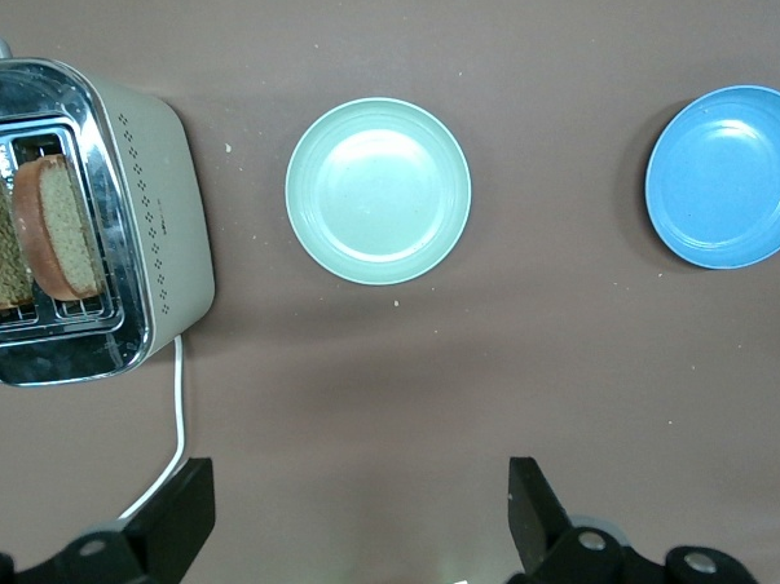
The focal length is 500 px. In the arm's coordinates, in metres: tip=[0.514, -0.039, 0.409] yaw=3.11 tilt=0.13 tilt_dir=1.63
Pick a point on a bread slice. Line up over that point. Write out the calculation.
Bread slice: at (49, 219)
Where the gripper would land: (380, 255)
Error right in the image ≈ -0.221 m
Error up in the image ≈ 0.066 m
Image right, in the arm's axes = (cos(yaw), sin(yaw)) = (cos(3.11), sin(3.11)) = (-1.000, 0.032)
Image up, in the arm's axes = (-sin(yaw), cos(yaw)) = (-0.032, -1.000)
Move = error right × image right + error up × image up = -0.221 × (-1.000, 0.032) + 0.066 × (-0.032, -1.000) = (0.219, -0.073) m
Target = tip + move = (0.514, -0.039) + (0.219, -0.073) = (0.733, -0.112) m
Length of the move = √(0.219² + (-0.073)²) = 0.231 m
Lined up before moving (within 0.02 m)? 0.231 ≥ 0.02, so no
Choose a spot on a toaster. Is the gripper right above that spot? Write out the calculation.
Toaster: at (122, 138)
Where the gripper would land: (380, 255)
Error right in the image ≈ -0.198 m
Error up in the image ≈ 0.122 m
Image right, in the arm's axes = (cos(yaw), sin(yaw)) = (cos(3.11), sin(3.11)) = (-1.000, 0.032)
Image up, in the arm's axes = (-sin(yaw), cos(yaw)) = (-0.032, -1.000)
Move = error right × image right + error up × image up = -0.198 × (-1.000, 0.032) + 0.122 × (-0.032, -1.000) = (0.194, -0.128) m
Target = tip + move = (0.514, -0.039) + (0.194, -0.128) = (0.708, -0.167) m
Length of the move = √(0.194² + (-0.128)²) = 0.232 m
Lined up (within 0.02 m)? 0.232 ≥ 0.02, so no
